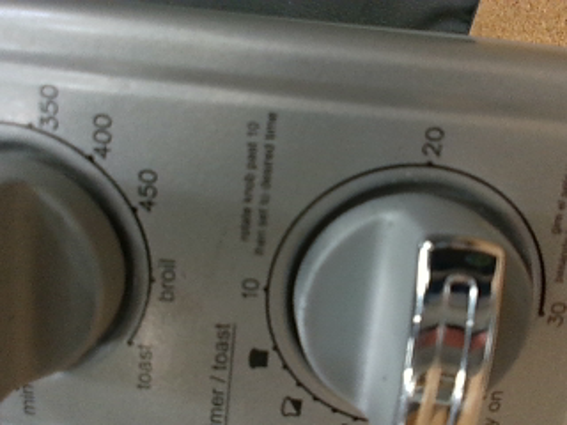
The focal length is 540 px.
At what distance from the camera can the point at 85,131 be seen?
77mm

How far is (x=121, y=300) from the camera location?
0.084 m

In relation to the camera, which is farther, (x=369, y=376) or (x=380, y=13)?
(x=380, y=13)

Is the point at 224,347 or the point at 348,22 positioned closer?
the point at 224,347

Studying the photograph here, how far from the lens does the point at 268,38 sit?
7.5cm

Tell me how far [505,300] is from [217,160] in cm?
4.7

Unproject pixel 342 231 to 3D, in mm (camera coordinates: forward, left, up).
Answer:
(79, -7, -3)

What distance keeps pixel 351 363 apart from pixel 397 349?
0.014 metres

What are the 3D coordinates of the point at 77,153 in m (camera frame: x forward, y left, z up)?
(0.078, 0.031, 0.008)

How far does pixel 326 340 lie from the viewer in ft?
0.266

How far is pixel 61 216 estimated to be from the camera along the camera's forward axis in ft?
0.245

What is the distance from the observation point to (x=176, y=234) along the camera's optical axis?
0.267 ft

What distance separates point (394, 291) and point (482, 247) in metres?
0.014

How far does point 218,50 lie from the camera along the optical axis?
0.245 feet

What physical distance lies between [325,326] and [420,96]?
36mm

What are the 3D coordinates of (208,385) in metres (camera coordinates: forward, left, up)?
(0.089, 0.014, -0.028)

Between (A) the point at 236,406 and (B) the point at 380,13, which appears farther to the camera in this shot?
(B) the point at 380,13

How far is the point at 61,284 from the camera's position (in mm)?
77

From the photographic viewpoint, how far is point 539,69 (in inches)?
3.06

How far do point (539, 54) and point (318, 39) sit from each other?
0.032 m

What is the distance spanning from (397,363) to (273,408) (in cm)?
3.1
